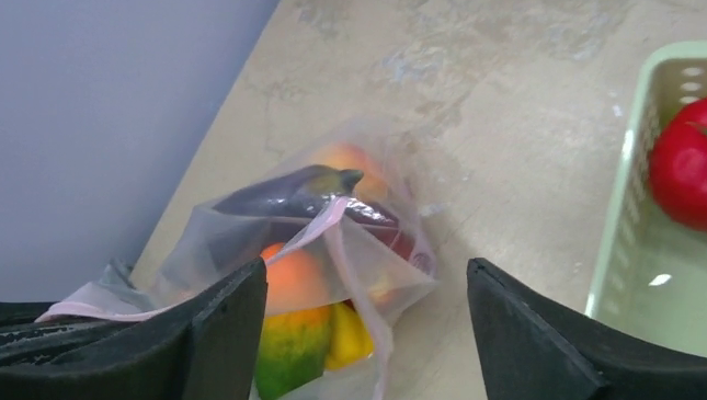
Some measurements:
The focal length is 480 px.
Query: How far is the point at [289, 98] beyond the point at [144, 381] as seen from the camera?
Result: The point at [289, 98] is farther by 45.7 centimeters.
Query: Report the depth value at the point at [523, 331].
Result: 9.5 centimeters.
Query: What's the camera's distance to the point at [164, 346]?
Result: Roughly 8.1 centimeters.
Query: Of the point at [417, 137] and the point at [631, 202], which is a longer way from the camera?
Result: The more distant is the point at [417, 137].
